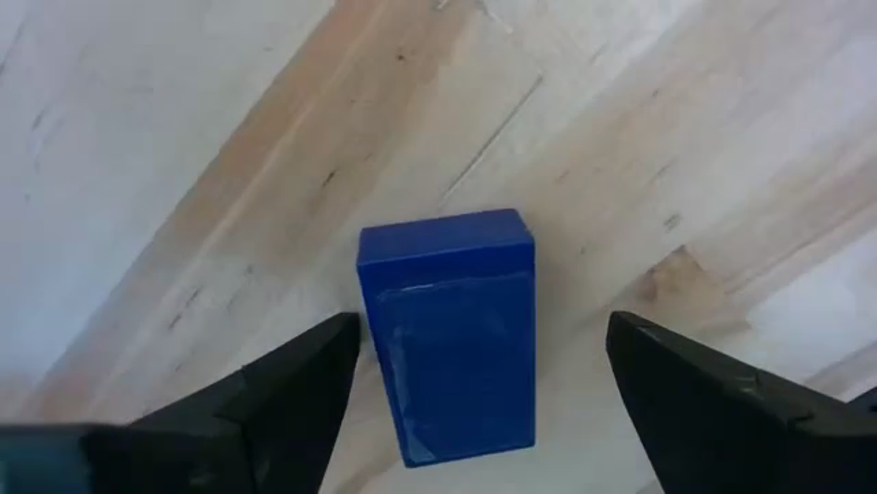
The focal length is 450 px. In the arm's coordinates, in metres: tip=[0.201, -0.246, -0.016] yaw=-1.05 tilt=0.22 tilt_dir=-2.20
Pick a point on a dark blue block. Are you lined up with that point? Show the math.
Dark blue block: at (446, 268)
Spot straight below the gripper: (483, 328)
Gap right in the picture ≈ -0.010 m
Gap up in the picture ≈ 0.025 m
Picture right, in the arm's axes = (cos(yaw), sin(yaw)) = (cos(-1.05), sin(-1.05)) = (0.498, -0.867)
Picture up, in the arm's axes = (-sin(yaw), cos(yaw)) = (0.867, 0.498)
Move = gap right × picture right + gap up × picture up = -0.010 × (0.498, -0.867) + 0.025 × (0.867, 0.498) = (0.017, 0.021) m
Goal = tip + move = (0.201, -0.246) + (0.017, 0.021) = (0.218, -0.225) m
Distance to move = √(0.017² + 0.021²) = 0.027 m
Lined up (within 0.02 m)? 0.027 ≥ 0.02, so no
